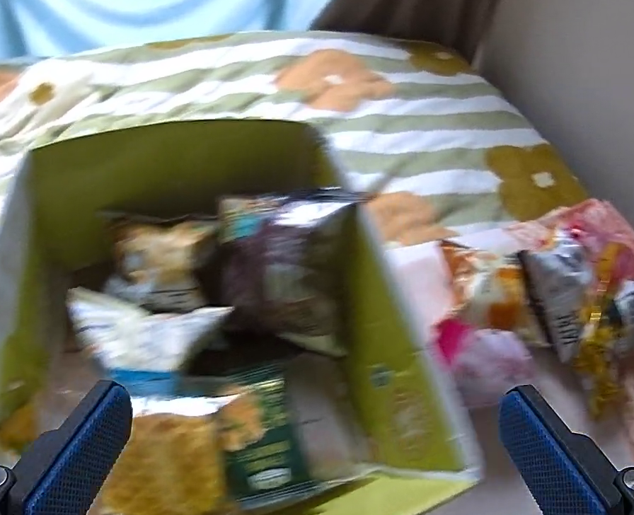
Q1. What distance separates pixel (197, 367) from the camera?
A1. Around 30.5 cm

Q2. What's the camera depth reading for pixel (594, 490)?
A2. Around 6.3 cm

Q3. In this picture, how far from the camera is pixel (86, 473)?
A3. Around 7.7 cm

